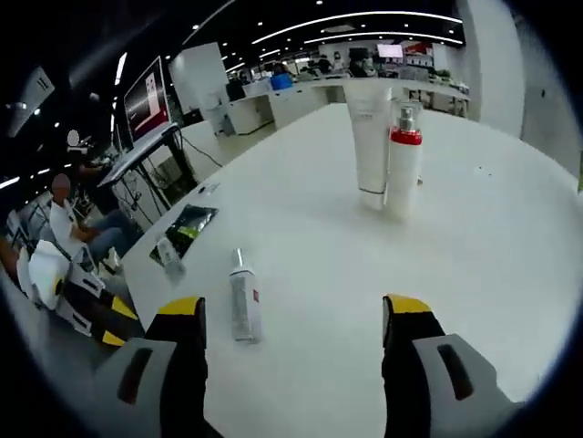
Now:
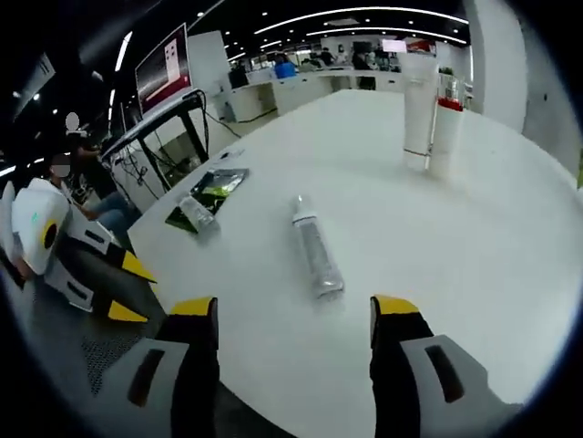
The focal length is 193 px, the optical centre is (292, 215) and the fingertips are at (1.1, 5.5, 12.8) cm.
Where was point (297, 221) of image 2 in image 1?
[232, 274]
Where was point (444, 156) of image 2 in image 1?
[401, 195]
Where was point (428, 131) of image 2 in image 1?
[383, 168]
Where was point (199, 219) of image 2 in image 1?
[169, 262]
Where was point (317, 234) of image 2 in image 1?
[243, 288]
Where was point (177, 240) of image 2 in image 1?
[156, 276]
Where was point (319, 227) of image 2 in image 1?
[248, 282]
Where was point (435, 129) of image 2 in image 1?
[390, 165]
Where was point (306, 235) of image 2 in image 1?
[236, 289]
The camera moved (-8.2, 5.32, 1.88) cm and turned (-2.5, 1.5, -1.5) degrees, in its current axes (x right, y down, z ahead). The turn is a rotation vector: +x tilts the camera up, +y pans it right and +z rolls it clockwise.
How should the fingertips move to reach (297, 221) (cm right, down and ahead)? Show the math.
Same point in image 1: (232, 274)
Lens distortion: small
Without the rotation = (232, 274) rotated by (2.5, -1.5, 1.5) degrees = (226, 264)
Parallax in x = 226 - 297 = -71 px
Pixels from centre = 226 - 292 = -66 px
Depth = (focal length · move right - pixels from centre · move ahead) / parallax = (193 · (-8.2) - (-66) · 1.88) / (-71) = (-1582.6 - (-124.08)) / (-71) = -1458.52 / (-71) = 20.5 cm
Right of the camera = (x - centre x) · depth / focal length = (297 - 292) · 20.5 / 193 = 0.5 cm
Down from the camera = (y - centre y) · depth / focal length = (221 - 215) · 20.5 / 193 = 0.6 cm
Offset = (right, down, depth) - fingertips = (0.5, 0.6, 20.5) - (1.1, 5.5, 12.8) = (-0.6, -4.9, 7.7) cm
Between the fingers? no
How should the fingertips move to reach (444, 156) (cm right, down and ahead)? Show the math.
Same point in image 1: (401, 195)
Lens distortion: too large to triangulate
Depth by eye ≈ 20.3 cm
Right of the camera ≈ 21.7 cm
Down from the camera ≈ -8.4 cm
Offset = (right, down, depth) - fingertips = (21.7, -8.4, 20.3) - (1.1, 5.5, 12.8) = (20.6, -13.9, 7.5) cm
Between the fingers? no
